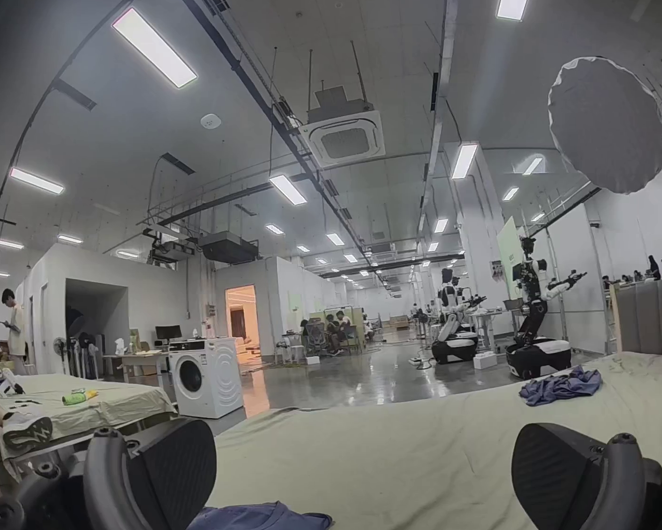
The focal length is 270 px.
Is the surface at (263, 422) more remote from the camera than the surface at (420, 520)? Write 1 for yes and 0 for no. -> 1
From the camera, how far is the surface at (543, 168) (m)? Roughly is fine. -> 6.43 m
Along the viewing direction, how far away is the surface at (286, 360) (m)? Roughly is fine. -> 6.66 m
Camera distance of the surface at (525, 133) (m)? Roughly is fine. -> 5.47 m
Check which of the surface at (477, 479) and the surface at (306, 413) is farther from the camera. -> The surface at (306, 413)
